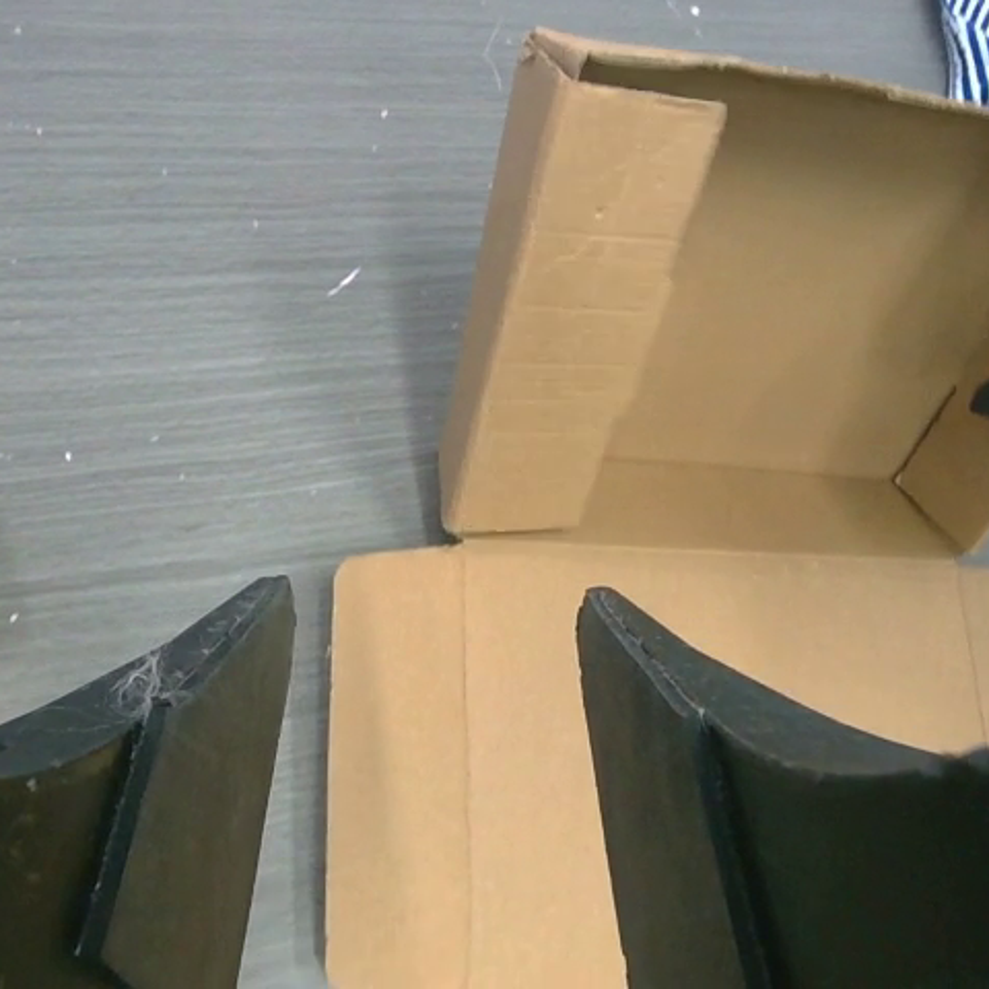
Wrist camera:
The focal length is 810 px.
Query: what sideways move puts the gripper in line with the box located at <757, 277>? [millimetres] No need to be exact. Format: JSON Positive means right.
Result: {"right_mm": 137}
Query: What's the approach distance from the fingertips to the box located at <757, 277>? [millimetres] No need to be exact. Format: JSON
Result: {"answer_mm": 210}
